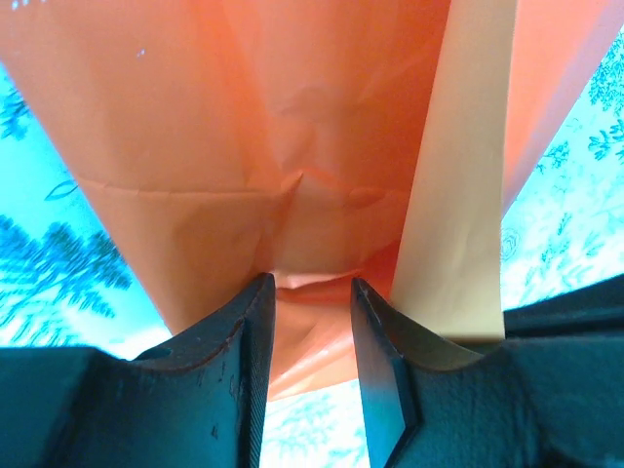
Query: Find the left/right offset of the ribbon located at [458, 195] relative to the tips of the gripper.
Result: right by 49 millimeters
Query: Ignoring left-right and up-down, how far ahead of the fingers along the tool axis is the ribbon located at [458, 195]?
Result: approximately 10 millimeters
